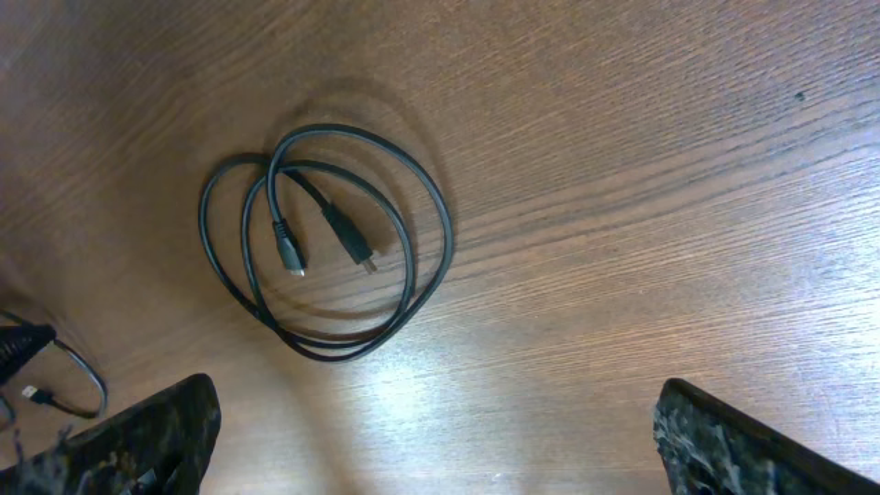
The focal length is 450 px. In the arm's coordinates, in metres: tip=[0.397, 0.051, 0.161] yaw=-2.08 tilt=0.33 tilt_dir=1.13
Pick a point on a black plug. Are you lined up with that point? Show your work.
Black plug: pixel (349, 235)
Going straight down, the gripper lands at: (541, 180)
Error right in the picture ≈ -0.115 m
Error up in the picture ≈ -0.046 m
Picture right, in the arm's axes = (cos(yaw), sin(yaw)) = (cos(-2.08), sin(-2.08)) = (-0.487, -0.873)
Picture up, in the arm's axes = (-sin(yaw), cos(yaw)) = (0.873, -0.487)
Move = error right × picture right + error up × picture up = -0.115 × (-0.487, -0.873) + (-0.046) × (0.873, -0.487) = (0.016, 0.123) m
Target = tip + move = (0.397, 0.051) + (0.016, 0.123) = (0.413, 0.174) m
Length of the move = √(0.016² + 0.123²) = 0.124 m
Lined up (within 0.02 m)? 0.124 ≥ 0.02, so no
